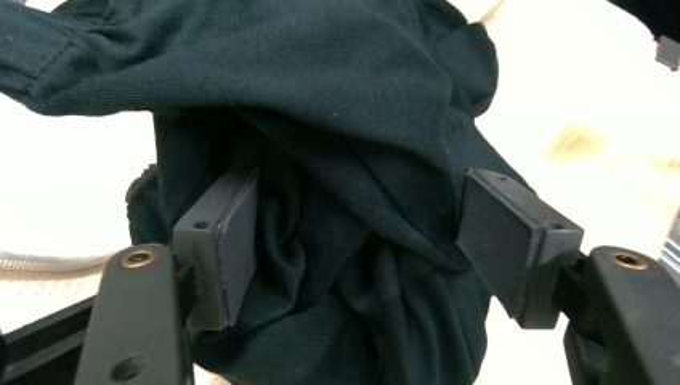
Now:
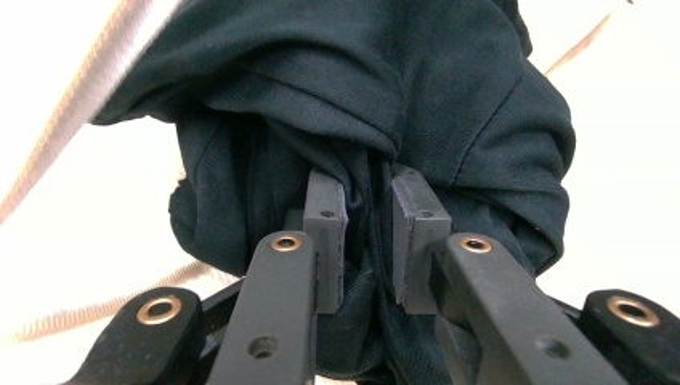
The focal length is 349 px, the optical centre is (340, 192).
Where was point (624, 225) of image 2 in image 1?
[538, 164]
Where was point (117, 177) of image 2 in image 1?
[62, 143]
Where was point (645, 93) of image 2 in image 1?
[560, 51]
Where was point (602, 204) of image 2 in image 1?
[519, 147]
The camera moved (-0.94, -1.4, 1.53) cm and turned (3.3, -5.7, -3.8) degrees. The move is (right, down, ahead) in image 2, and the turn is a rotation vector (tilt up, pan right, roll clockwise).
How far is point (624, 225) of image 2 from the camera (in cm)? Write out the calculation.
Match in image 1: (538, 164)
Lens distortion: small
Without the rotation = (538, 164) rotated by (-3.3, 5.7, 3.8) degrees = (587, 198)
Parallax in x = 587 - 624 = -37 px
Pixels from centre = 587 - 340 = 247 px
Depth = (focal length · move right - pixels from centre · move ahead) / parallax = (349 · (-0.94) - 247 · 1.53) / (-37) = (-328.06 - 377.91) / (-37) = -705.97 / (-37) = 19.1 cm
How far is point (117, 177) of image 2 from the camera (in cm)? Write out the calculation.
Match in image 1: (62, 143)
Lens distortion: small
Without the rotation = (62, 143) rotated by (-3.3, 5.7, 3.8) degrees = (119, 150)
Parallax in y = 150 - 177 = -27 px
Pixels from centre = 150 - 192 = -42 px
Depth = (focal length · move down - pixels from centre · move ahead) / parallax = (349 · (-1.4) - (-42) · 1.53) / (-27) = (-488.6 - (-64.26)) / (-27) = -424.34 / (-27) = 15.7 cm
